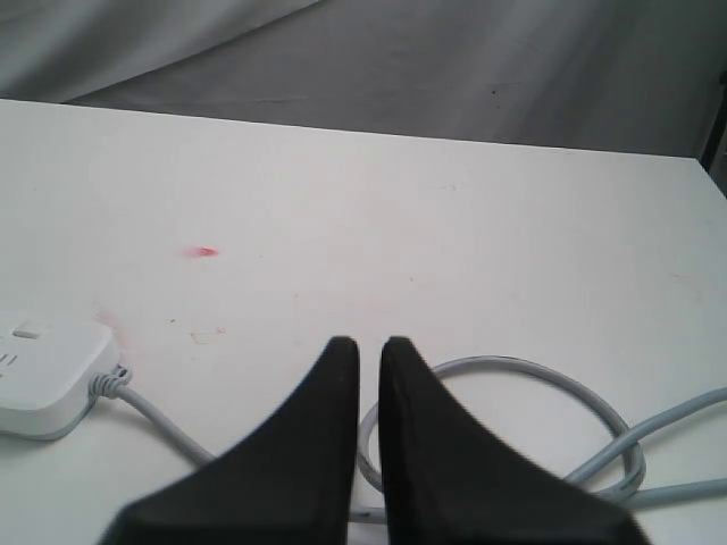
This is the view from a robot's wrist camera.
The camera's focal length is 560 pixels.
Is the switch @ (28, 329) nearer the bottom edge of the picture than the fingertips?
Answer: no
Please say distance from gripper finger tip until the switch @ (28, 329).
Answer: 29.8cm
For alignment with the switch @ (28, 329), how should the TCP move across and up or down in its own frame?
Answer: left: 19.9cm / down: 9.0cm
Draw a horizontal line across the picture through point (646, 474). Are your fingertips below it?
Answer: no
